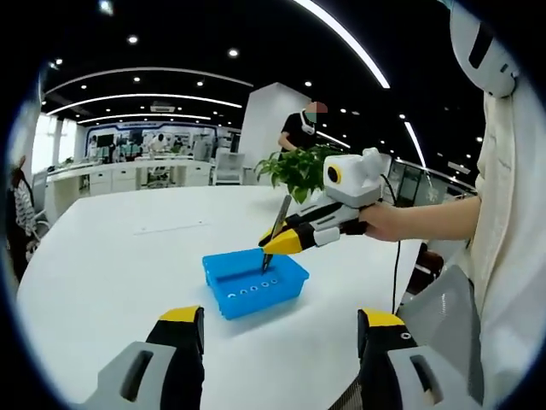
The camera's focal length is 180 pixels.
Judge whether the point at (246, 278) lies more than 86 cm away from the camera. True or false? False
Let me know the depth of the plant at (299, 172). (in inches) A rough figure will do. 28
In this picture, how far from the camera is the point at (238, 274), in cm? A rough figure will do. 35
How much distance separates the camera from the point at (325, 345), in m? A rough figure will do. 0.23
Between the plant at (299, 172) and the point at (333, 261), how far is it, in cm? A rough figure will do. 39
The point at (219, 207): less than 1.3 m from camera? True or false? True
